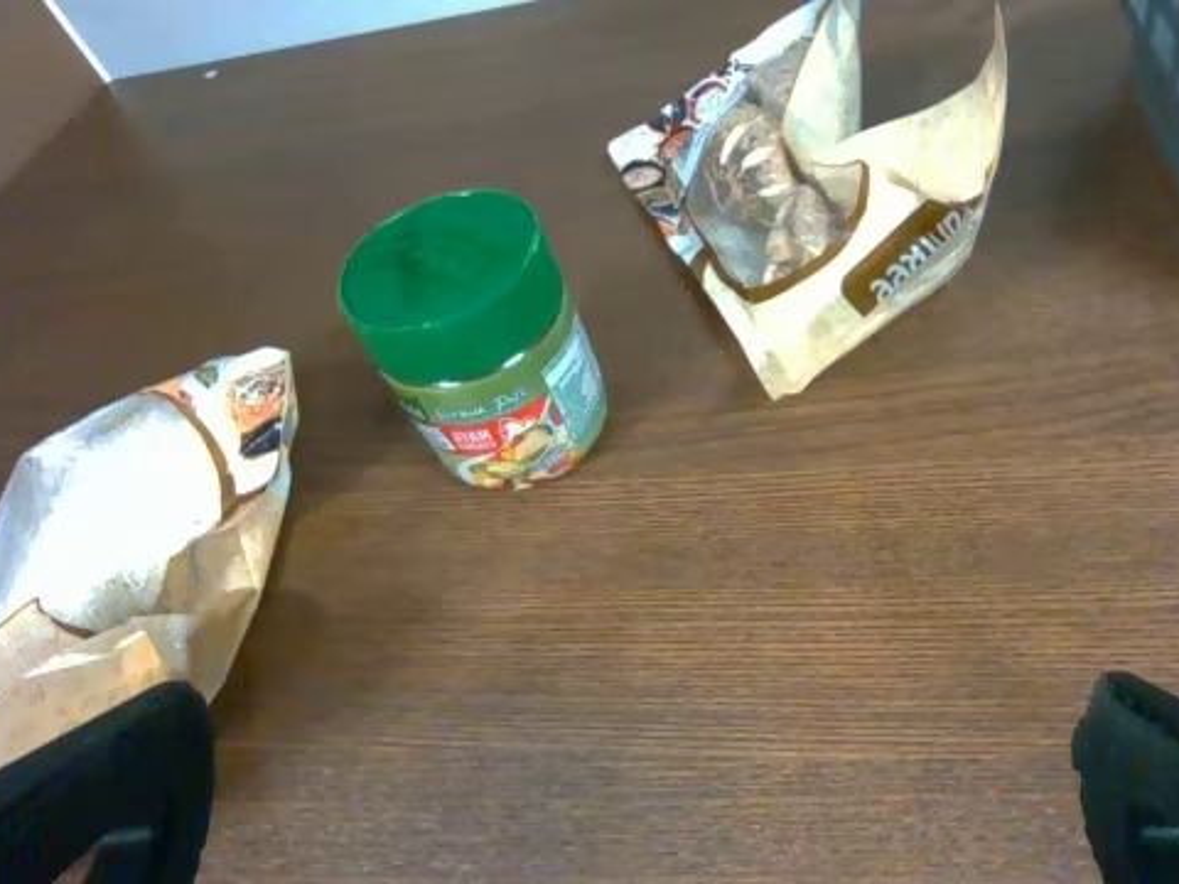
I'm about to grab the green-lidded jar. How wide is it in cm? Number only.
6.0

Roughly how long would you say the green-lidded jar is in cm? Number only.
10.0

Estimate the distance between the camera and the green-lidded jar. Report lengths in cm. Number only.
23.1

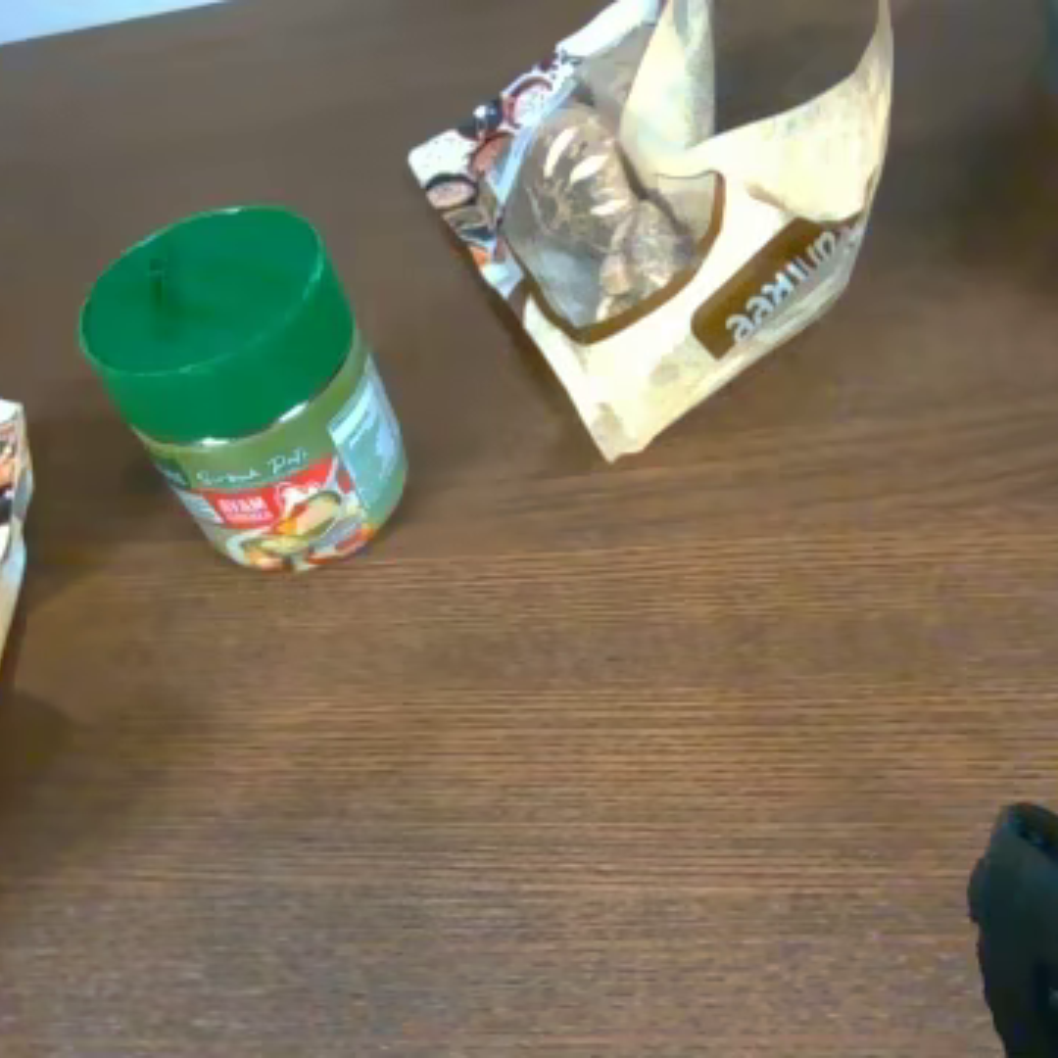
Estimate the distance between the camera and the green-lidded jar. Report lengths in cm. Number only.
22.7

